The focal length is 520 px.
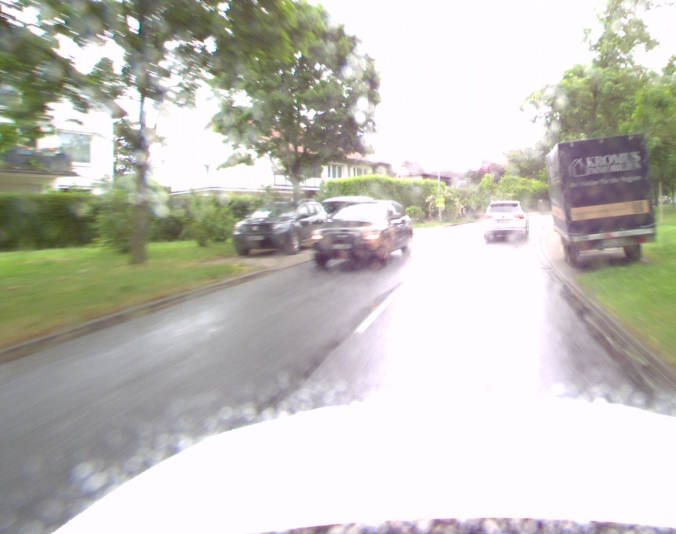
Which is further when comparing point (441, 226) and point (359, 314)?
point (441, 226)

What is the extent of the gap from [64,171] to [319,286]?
24.1 m

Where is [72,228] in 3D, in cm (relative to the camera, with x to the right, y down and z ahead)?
(-933, -158, 2201)

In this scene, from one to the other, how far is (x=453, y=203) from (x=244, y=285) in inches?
1107

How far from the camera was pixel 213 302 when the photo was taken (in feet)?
29.9

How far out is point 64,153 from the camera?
30.2 m

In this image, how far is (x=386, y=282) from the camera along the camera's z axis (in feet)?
33.1

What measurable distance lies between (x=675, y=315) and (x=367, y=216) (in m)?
10.8

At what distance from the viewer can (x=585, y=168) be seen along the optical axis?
388 inches

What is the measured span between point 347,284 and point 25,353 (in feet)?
16.1

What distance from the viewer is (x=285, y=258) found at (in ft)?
49.5

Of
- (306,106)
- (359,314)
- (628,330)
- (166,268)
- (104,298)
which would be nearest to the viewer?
(628,330)

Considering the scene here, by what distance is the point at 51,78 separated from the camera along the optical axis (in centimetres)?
1234

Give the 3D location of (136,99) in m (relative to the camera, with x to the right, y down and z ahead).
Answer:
(-4.95, -4.34, 14.51)

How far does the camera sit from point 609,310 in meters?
6.47

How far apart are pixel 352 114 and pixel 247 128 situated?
4.67 meters

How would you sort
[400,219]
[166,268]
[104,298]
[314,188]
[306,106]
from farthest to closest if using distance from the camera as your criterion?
1. [314,188]
2. [306,106]
3. [400,219]
4. [166,268]
5. [104,298]

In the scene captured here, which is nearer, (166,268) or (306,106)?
(166,268)

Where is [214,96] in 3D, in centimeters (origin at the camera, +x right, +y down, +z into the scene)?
(-468, -678, 2177)

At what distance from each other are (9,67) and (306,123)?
41.3ft

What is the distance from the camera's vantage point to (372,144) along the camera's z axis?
74.4 feet

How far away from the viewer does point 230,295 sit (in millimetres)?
9703

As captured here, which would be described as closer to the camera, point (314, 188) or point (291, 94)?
point (291, 94)
